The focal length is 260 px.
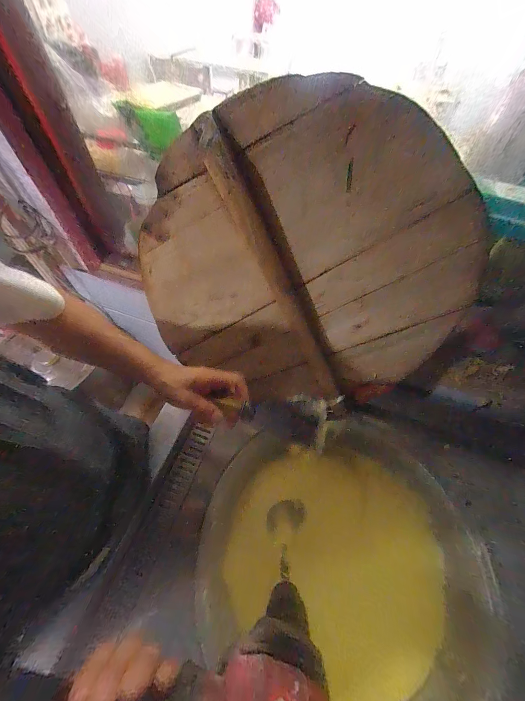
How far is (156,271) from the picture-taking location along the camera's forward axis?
44.6 centimetres

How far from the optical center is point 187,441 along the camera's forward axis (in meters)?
0.570

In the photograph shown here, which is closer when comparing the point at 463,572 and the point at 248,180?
the point at 248,180

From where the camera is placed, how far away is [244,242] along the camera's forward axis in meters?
0.376

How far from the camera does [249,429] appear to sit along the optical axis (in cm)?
59.8

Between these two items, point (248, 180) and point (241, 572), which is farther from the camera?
point (241, 572)

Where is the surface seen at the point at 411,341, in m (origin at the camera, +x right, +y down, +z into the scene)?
(0.265, -0.016, 0.457)

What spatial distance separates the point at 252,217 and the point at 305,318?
190mm

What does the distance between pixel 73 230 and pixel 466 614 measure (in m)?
1.098

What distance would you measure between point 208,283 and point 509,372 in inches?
24.38

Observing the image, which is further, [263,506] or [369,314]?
[263,506]

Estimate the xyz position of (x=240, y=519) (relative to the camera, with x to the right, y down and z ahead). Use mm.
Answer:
(-46, 346, 530)

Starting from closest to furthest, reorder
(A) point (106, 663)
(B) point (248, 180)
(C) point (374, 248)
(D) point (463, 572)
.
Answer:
(A) point (106, 663) → (B) point (248, 180) → (C) point (374, 248) → (D) point (463, 572)

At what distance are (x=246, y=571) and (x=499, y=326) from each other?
65.8 cm

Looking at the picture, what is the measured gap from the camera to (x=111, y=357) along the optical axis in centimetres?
32.7

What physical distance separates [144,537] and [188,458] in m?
0.149

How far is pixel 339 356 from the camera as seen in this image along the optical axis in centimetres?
49.4

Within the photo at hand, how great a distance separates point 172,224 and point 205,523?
550mm

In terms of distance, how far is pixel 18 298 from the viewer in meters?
0.288

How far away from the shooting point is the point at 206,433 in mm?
587

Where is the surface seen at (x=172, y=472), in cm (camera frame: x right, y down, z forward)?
(-18.9, 25.5, 53.8)

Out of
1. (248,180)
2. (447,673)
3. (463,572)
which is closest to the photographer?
(248,180)

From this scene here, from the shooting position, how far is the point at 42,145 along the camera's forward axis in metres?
0.470
